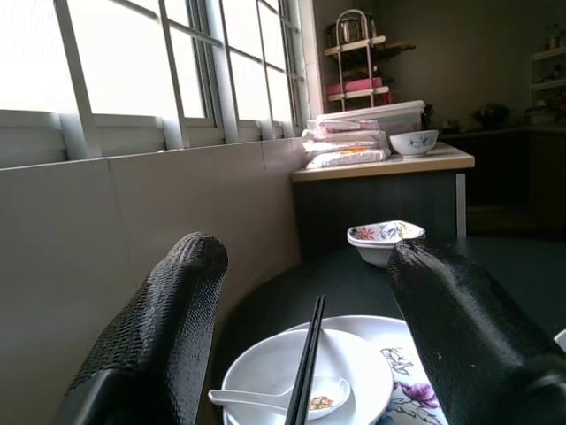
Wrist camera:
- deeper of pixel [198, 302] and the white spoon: The white spoon.
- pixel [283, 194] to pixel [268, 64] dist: 385 mm.
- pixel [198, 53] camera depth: 711 mm.
